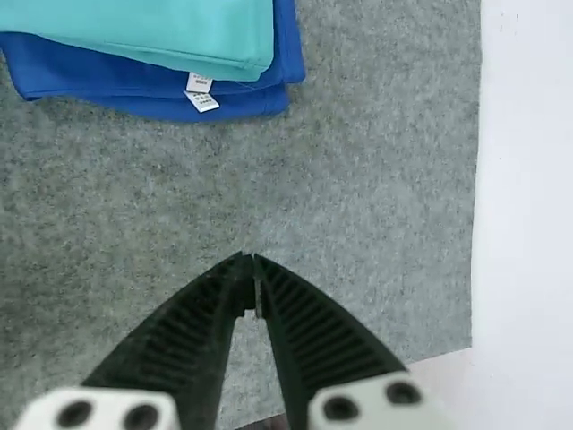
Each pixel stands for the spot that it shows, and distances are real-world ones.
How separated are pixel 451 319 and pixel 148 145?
35.1 centimetres

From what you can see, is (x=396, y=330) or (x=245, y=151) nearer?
(x=245, y=151)

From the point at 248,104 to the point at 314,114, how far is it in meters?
0.065

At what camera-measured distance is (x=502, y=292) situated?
41.8cm

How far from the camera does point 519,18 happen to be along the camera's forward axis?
0.383 metres

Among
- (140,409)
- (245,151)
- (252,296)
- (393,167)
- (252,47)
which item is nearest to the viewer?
(140,409)

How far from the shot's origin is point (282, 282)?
0.119m

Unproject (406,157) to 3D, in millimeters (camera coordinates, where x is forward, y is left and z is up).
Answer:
(373, -115, 48)

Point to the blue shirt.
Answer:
[151,76]

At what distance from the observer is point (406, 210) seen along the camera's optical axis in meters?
0.380

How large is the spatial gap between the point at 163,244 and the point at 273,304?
177 mm

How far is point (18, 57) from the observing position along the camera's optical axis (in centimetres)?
20.3

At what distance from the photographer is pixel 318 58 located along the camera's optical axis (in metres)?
0.317

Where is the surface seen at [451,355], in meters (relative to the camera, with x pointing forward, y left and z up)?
(0.473, -0.197, -0.168)

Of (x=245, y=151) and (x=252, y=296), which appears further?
(x=245, y=151)

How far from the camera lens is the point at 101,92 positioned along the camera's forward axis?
221 millimetres

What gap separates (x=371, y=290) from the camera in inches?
14.58

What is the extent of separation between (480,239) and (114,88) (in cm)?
38.0
